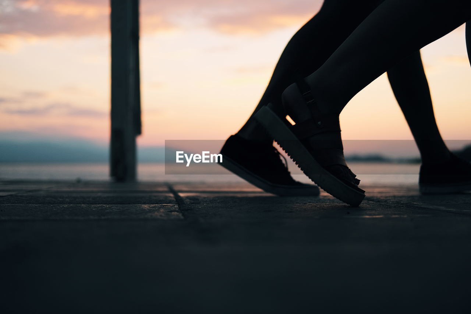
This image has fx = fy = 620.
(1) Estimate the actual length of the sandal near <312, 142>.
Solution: 0.252 meters
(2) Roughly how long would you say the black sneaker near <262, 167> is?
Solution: 0.240 meters
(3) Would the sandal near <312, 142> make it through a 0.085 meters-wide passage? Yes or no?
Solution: no
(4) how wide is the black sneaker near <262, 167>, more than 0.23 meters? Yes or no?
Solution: no
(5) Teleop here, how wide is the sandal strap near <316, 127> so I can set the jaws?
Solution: 0.030 meters
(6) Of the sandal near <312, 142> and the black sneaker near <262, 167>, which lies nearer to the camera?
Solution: the sandal
